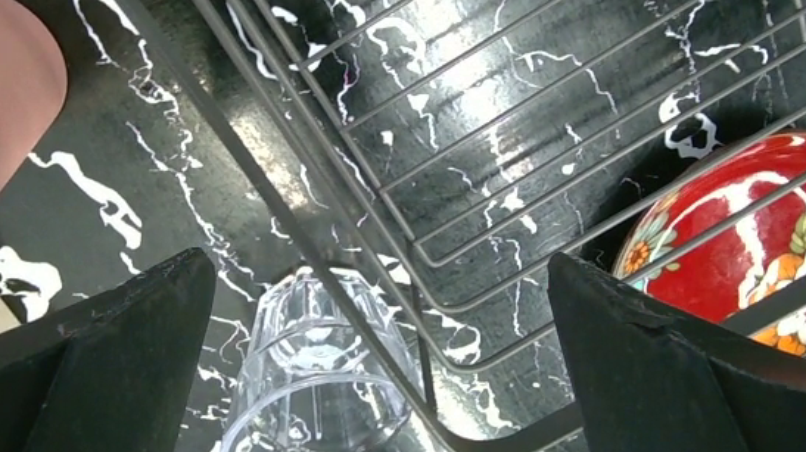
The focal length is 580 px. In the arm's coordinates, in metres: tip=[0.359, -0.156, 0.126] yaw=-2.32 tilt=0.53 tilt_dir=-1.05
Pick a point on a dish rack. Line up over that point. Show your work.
Dish rack: at (439, 233)
Going straight down, the gripper lands at: (341, 140)
Gap right in the image ≈ 0.047 m
Gap up in the image ≈ -0.049 m
Image right, in the arm's axes = (cos(yaw), sin(yaw)) = (cos(-2.32), sin(-2.32)) = (-0.681, -0.732)
Image up, in the arm's axes = (-sin(yaw), cos(yaw)) = (0.732, -0.681)
Move = gap right * image right + gap up * image up = 0.047 * (-0.681, -0.732) + (-0.049) * (0.732, -0.681) = (-0.068, -0.001) m
Target = tip + move = (0.359, -0.156) + (-0.068, -0.001) = (0.291, -0.157) m
Distance to move = sqrt((-0.068)^2 + (-0.001)^2) = 0.068 m
Lined up already (within 0.02 m)? 0.068 >= 0.02, so no
